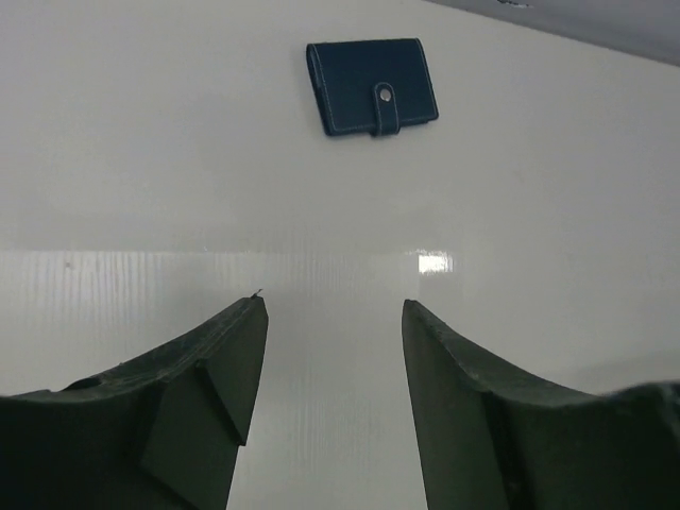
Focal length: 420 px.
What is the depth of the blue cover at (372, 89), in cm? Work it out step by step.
True size ≈ 8.0 cm
Opposite edges: (368, 40), (376, 135)
Size in the image = sqrt((376 - 368)^2 + (135 - 40)^2) = 95 px
Depth = focal length * true size / size in the image = 420 * 8.0 / 95 = 35.4 cm
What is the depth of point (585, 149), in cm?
45.2
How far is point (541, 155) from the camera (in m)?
0.431
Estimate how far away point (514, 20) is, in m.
0.431
